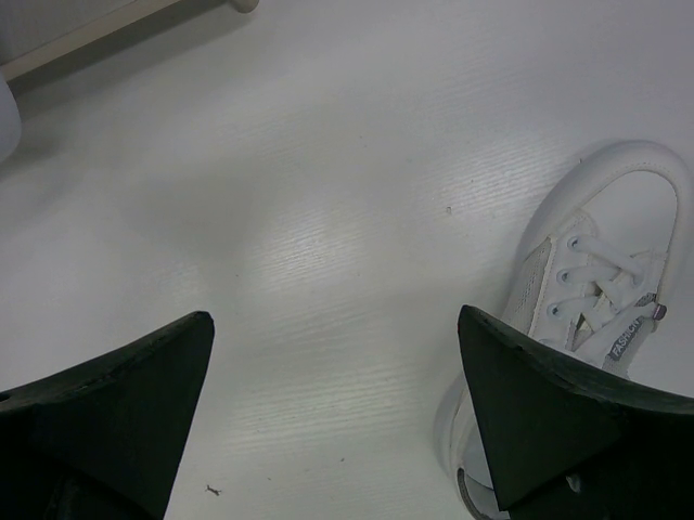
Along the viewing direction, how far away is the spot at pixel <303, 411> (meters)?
I'd estimate 0.327 meters.
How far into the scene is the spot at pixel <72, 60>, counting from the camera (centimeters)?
The camera is 36.1 centimeters from the spot at pixel <72, 60>.
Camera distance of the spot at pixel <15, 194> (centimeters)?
I'd estimate 37.8 centimeters.
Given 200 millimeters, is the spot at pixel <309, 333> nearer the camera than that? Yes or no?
No.
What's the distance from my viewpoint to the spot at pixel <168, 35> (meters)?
It's about 0.341 meters away.
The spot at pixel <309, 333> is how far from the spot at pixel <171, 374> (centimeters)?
I'd say 21.2 centimeters.
